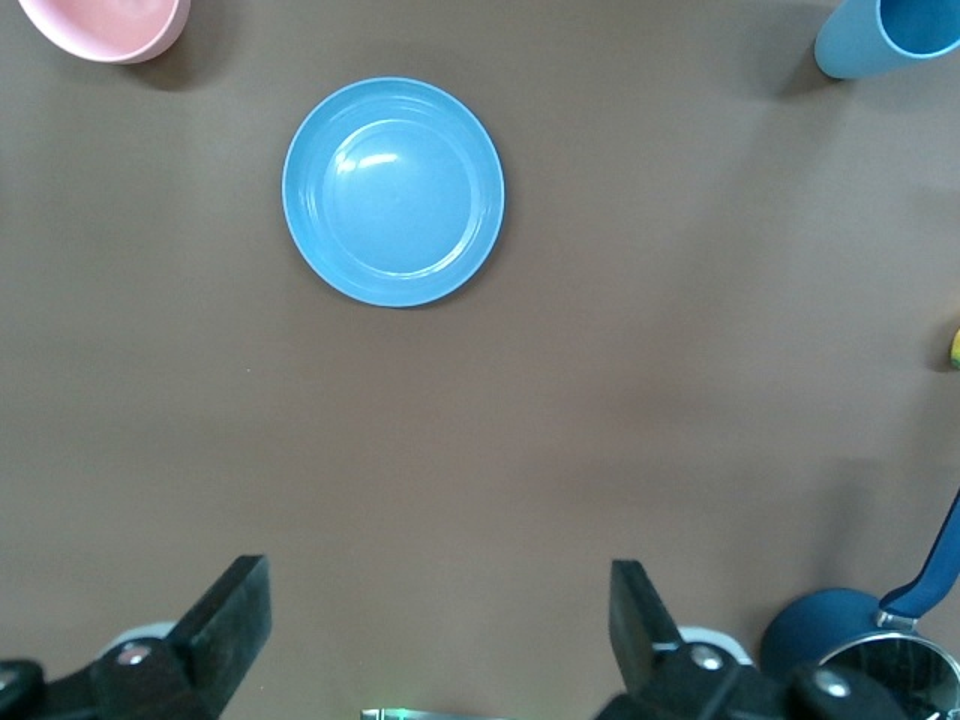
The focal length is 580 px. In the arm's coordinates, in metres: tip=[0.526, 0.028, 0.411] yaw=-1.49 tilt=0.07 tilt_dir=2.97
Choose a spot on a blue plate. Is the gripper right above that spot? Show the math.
Blue plate: at (392, 171)
Spot straight below the gripper: (476, 345)
Offset right in the image ≈ -0.074 m
Offset up in the image ≈ 0.164 m
Image right, in the arm's axes = (cos(yaw), sin(yaw)) = (cos(-1.49), sin(-1.49)) = (0.081, -0.997)
Image up, in the arm's axes = (-sin(yaw), cos(yaw)) = (0.997, 0.081)
Move = offset right × image right + offset up × image up = -0.074 × (0.081, -0.997) + 0.164 × (0.997, 0.081) = (0.158, 0.087) m
Goal = tip + move = (0.526, 0.028) + (0.158, 0.087) = (0.684, 0.115) m
Distance to move = √(0.158² + 0.087²) = 0.180 m
Lined up (within 0.02 m)? 0.180 ≥ 0.02, so no
